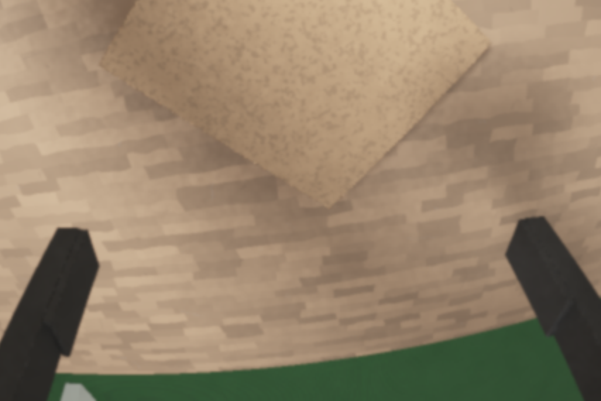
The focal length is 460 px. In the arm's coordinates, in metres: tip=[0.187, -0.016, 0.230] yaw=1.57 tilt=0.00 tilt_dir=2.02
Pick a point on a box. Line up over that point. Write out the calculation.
Box: pixel (292, 30)
Spot straight below the gripper: (281, 31)
Gap right in the image ~ 0.006 m
Gap up in the image ~ 0.001 m
Image right, in the arm's axes = (cos(yaw), sin(yaw)) = (cos(1.57), sin(1.57)) = (0.001, 1.000)
Image up, in the arm's axes = (-sin(yaw), cos(yaw)) = (-1.000, 0.001)
Move = gap right * image right + gap up * image up = 0.006 * (0.001, 1.000) + 0.001 * (-1.000, 0.001) = (-0.001, 0.006) m
Goal = tip + move = (0.187, -0.016) + (-0.001, 0.006) = (0.186, -0.010) m
Distance to move = sqrt((-0.001)**2 + 0.006**2) = 0.006 m
Lined up to begin with (within 0.02 m)? 0.006 < 0.02, so yes
